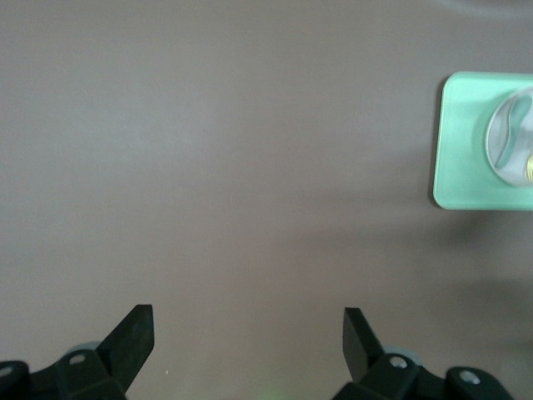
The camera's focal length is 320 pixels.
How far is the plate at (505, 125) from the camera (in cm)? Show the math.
Actual size ~ 17.0 cm
Edge pixels: (509, 97), (509, 183)
Size in pixels = 183 - 97 = 86 px
Distance from the camera = focal length * actual size / size in pixels = 320 * 17.0 / 86 = 63.3 cm
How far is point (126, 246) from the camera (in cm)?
63.8
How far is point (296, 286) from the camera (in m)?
0.669
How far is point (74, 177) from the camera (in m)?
0.615
